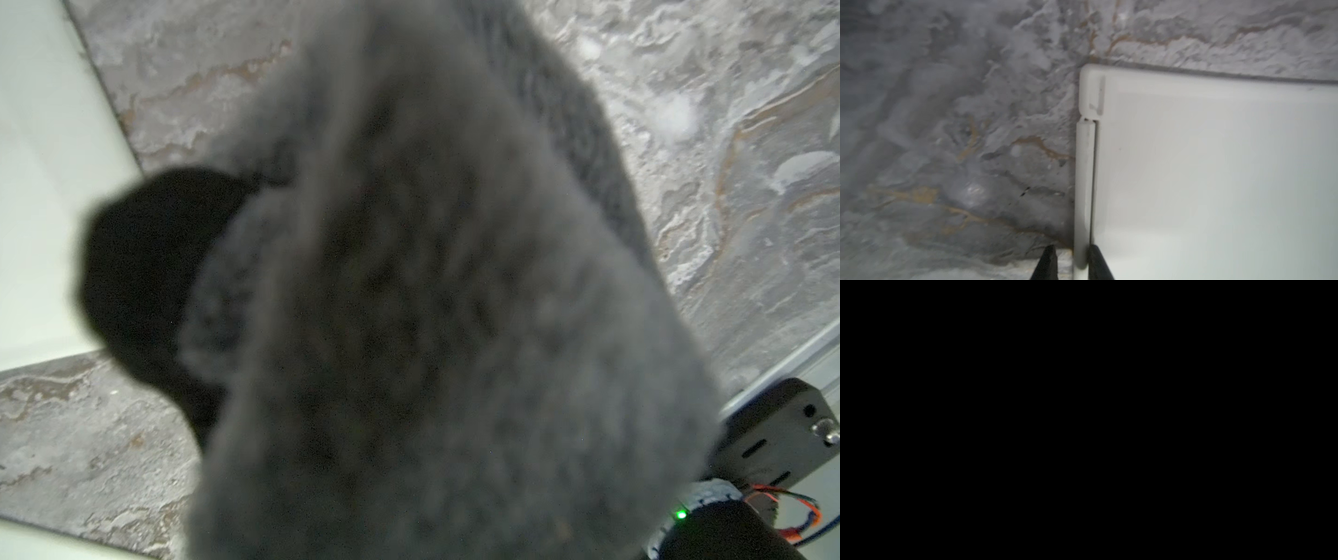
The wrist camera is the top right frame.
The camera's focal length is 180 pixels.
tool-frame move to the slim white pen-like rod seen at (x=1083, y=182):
Right 0.2 inches; up 1.4 inches; forward 0.5 inches.
